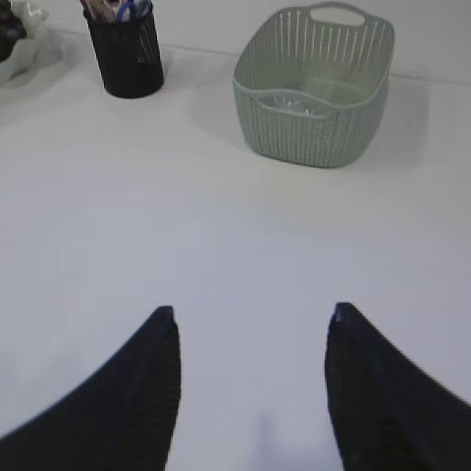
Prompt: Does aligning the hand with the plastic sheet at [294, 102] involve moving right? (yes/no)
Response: yes

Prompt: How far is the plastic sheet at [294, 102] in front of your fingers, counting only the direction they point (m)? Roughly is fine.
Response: Projected onto the approach axis, the distance from the fingertips to the plastic sheet at [294, 102] comes to 0.36 metres.

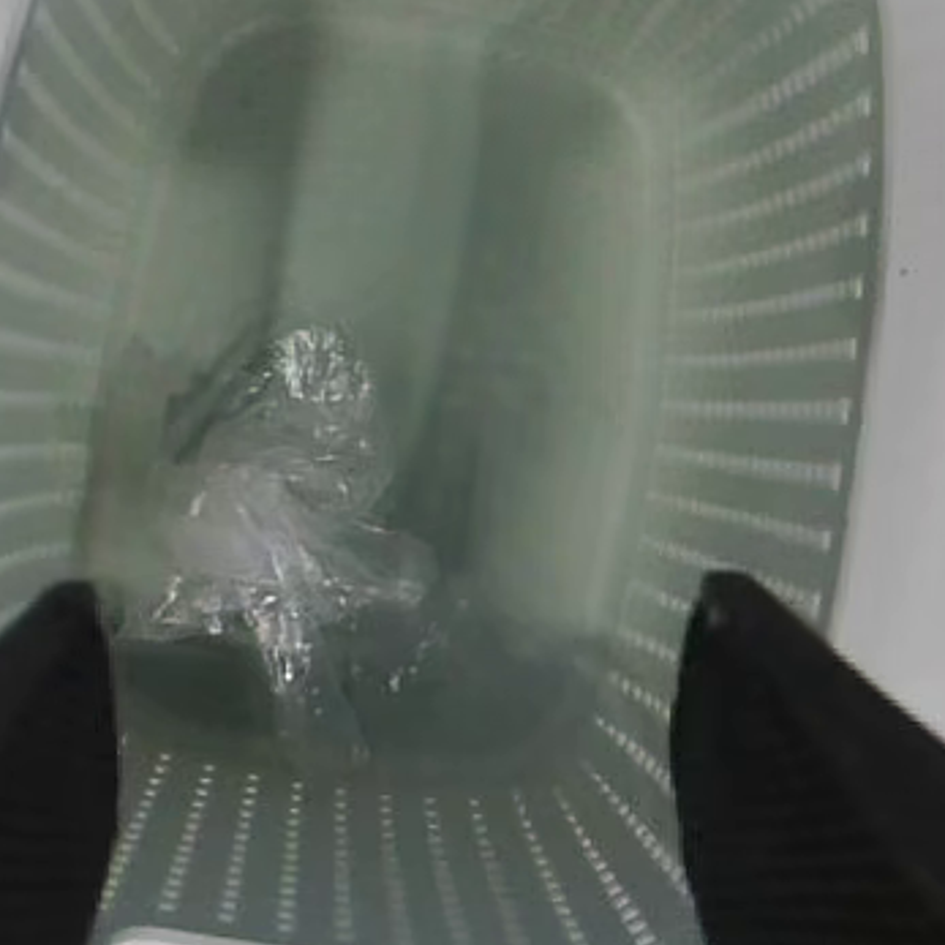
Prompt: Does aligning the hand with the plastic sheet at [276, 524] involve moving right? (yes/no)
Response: no

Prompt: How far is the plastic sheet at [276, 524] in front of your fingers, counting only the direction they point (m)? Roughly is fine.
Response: Projected onto the approach axis, the distance from the fingertips to the plastic sheet at [276, 524] comes to 0.13 metres.

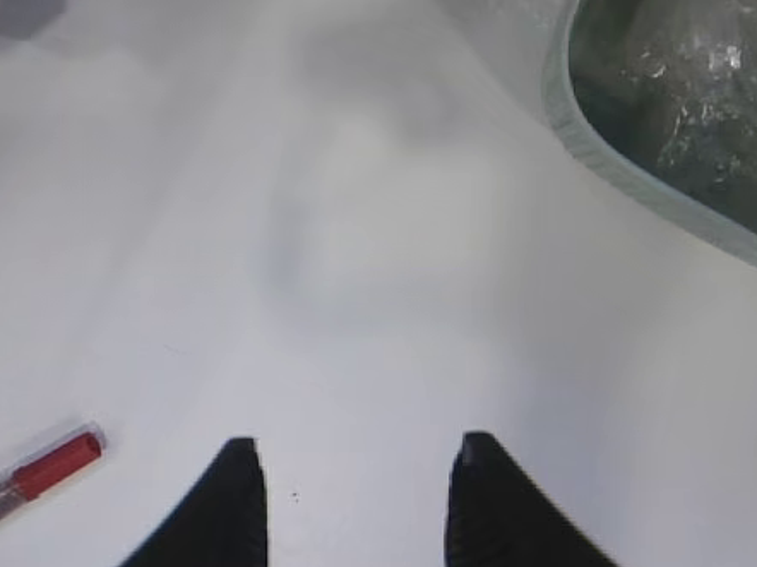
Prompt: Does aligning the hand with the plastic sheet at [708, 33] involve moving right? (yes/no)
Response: yes

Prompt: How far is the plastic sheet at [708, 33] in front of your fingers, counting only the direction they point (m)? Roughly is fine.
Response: Projected onto the approach axis, the distance from the fingertips to the plastic sheet at [708, 33] comes to 0.20 metres.

